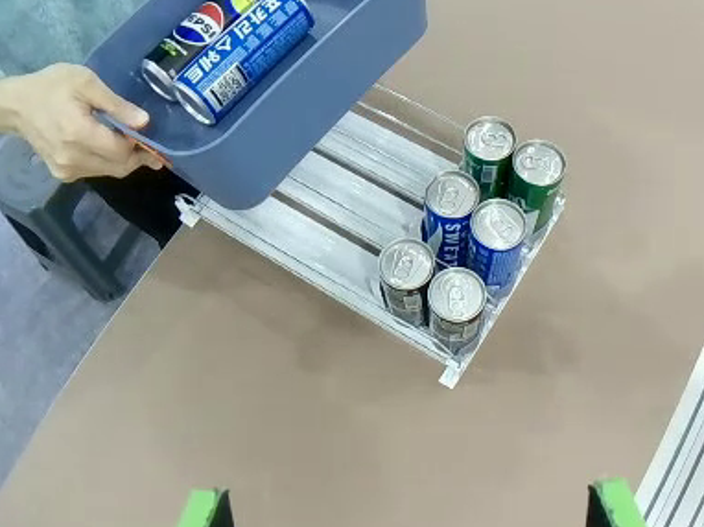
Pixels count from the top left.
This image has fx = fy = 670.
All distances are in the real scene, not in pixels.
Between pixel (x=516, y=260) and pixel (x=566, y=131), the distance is 251 mm.
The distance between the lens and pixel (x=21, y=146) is 1512 mm.
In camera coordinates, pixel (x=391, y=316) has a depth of 682 mm.
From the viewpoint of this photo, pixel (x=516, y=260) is 623 mm away.
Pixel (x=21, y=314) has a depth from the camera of 1789 mm.
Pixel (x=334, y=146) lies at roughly 801 mm from the camera.
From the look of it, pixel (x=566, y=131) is 783 mm from the camera.
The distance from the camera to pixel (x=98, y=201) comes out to 1867 mm.
